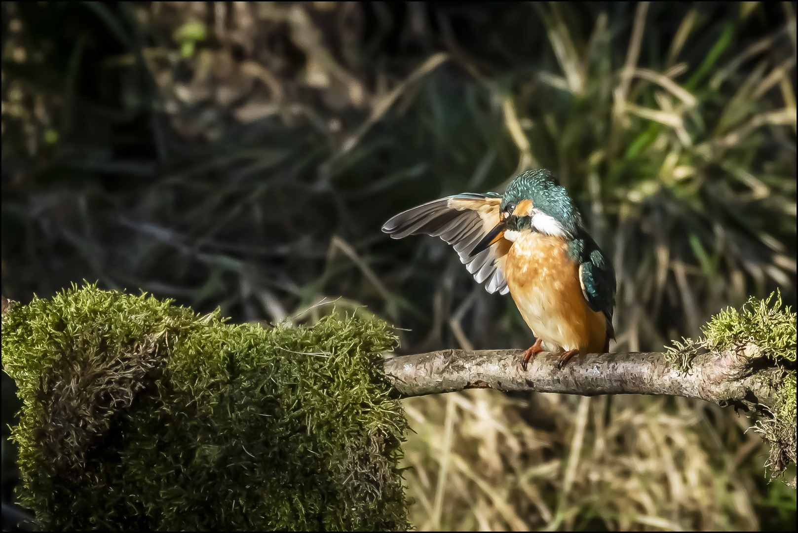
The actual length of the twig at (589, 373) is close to 183 millimetres.
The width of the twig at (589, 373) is 18 millimetres.
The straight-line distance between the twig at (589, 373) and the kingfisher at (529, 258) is 76 millimetres.
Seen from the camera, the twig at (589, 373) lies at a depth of 390 millimetres.
